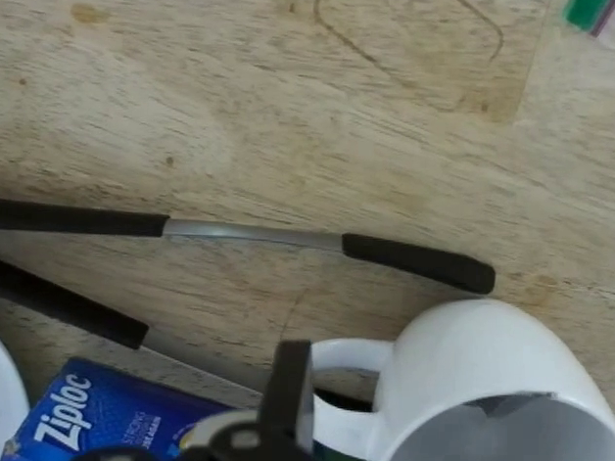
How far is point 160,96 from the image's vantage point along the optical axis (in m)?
0.311

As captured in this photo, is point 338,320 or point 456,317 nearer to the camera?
point 456,317

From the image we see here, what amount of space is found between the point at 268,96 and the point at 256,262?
2.99 inches

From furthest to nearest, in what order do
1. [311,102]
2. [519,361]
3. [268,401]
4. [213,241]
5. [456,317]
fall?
[213,241], [311,102], [456,317], [519,361], [268,401]

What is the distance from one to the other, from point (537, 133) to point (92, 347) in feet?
0.750

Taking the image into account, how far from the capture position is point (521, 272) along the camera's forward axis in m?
0.328

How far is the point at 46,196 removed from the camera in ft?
1.078

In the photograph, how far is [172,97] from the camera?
311mm

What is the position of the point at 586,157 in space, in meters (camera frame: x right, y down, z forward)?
(0.122, -0.032, 0.309)

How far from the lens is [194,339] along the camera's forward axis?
0.348 metres

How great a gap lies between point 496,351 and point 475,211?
0.089 m

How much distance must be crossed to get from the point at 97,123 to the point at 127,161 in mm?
20

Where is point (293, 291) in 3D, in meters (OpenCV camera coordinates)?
(-0.006, 0.029, 0.338)

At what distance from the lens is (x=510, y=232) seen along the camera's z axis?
32.2 centimetres

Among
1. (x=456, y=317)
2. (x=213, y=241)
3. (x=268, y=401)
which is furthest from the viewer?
(x=213, y=241)

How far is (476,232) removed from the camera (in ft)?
1.061

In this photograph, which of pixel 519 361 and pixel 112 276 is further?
pixel 112 276

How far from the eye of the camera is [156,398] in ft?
1.125

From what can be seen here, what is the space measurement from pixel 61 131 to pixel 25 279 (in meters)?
0.066

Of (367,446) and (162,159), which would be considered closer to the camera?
(367,446)

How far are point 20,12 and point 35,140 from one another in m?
0.051

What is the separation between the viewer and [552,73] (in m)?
0.298

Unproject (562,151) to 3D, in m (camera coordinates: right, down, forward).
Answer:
(0.112, -0.035, 0.309)
